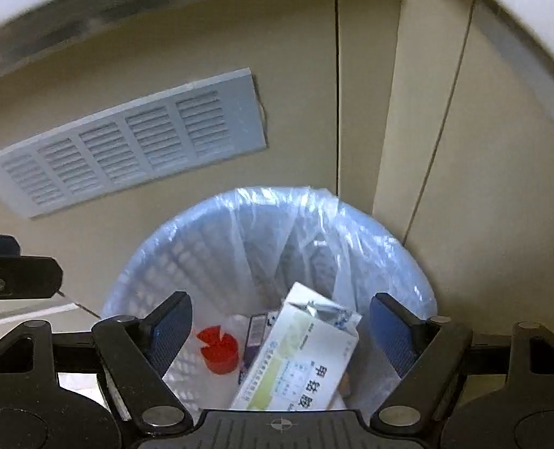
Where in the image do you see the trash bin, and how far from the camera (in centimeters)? (152, 262), 31.4 centimeters
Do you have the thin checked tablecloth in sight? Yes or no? No.
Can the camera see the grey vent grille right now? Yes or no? Yes.
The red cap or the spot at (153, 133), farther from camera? The red cap.
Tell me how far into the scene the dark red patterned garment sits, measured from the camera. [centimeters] I can't find the dark red patterned garment in this picture.
